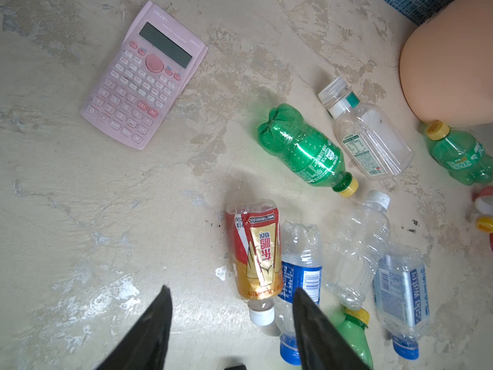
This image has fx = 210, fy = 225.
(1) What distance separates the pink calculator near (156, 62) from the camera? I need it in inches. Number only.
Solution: 9.6
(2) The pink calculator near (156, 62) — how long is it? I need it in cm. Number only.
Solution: 15.3
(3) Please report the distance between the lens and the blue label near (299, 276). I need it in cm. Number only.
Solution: 24.3
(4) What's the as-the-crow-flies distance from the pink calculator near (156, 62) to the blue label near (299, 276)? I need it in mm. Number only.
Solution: 290
